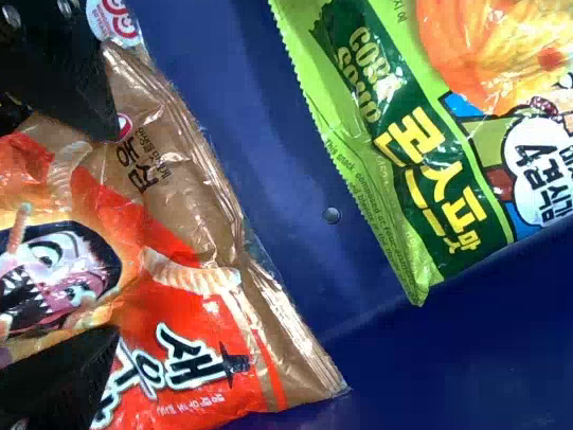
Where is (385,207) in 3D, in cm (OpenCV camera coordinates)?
(4.0, -0.3, 17.1)

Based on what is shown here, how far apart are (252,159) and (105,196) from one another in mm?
72

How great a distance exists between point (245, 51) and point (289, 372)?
0.137m

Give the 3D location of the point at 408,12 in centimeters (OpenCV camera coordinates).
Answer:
(3.9, -6.5, 13.5)

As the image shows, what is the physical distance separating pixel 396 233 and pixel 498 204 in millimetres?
39

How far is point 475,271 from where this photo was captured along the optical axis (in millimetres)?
208

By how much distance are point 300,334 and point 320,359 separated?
0.049 feet

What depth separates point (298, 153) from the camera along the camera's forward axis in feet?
0.641

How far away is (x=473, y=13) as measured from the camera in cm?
13.4

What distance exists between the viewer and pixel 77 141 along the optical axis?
0.142 meters

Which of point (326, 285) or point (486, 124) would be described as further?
point (326, 285)

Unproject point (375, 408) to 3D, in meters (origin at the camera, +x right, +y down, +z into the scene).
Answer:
(0.035, 0.077, 0.163)

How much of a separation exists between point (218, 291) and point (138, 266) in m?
0.030

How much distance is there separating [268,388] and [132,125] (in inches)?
4.51

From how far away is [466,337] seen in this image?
17.6 cm

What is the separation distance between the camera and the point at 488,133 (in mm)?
148

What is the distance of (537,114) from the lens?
0.146m

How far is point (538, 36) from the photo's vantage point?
13.7 centimetres

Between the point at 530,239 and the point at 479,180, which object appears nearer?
the point at 479,180

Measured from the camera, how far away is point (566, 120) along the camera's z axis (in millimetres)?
148

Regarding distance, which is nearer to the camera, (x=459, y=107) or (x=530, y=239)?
(x=459, y=107)
